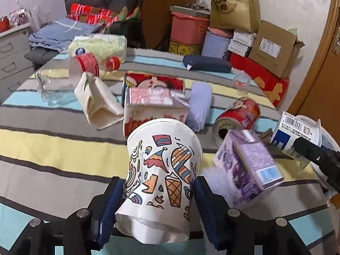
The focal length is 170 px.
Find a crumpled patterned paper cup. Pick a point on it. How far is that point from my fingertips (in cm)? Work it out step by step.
Where the fingertips would meet: at (159, 179), depth ≈ 13.1 cm
Crumpled patterned paper cup: at (161, 177), depth ≈ 9.4 cm
Forward = object depth - fingertip depth = 9.4 - 13.1 = -3.7 cm
Right of the fingertips ≈ 0.1 cm
Down from the fingertips ≈ -1.1 cm
Distance = √(forward² + right² + down²) = √((-3.7)² + 0.1² + (-1.1)²) = 3.9 cm
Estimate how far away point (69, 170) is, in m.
0.155
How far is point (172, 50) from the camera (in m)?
1.060
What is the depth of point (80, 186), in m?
0.146
